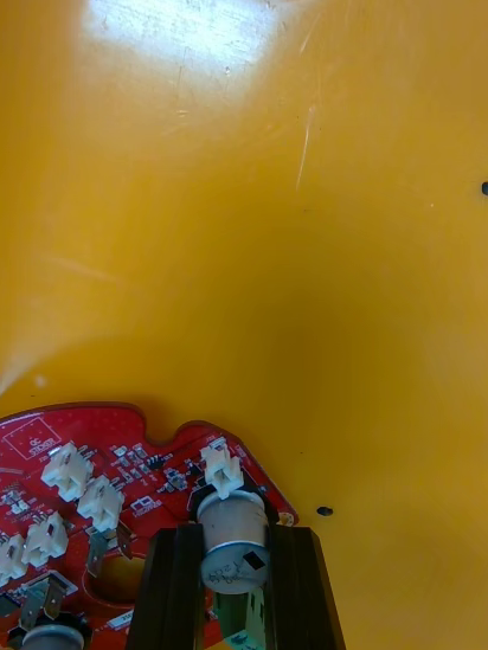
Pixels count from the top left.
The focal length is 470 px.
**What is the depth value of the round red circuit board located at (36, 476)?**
3.8 inches

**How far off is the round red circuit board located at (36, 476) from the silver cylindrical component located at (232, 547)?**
1.7 inches

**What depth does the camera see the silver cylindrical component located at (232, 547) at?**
3.6 inches

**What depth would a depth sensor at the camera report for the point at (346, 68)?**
3.5 inches

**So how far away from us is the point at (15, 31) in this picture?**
3.3 inches

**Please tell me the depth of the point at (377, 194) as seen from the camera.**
3.8 inches

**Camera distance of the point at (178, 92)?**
3.5 inches

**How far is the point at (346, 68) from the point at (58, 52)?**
2.1 inches

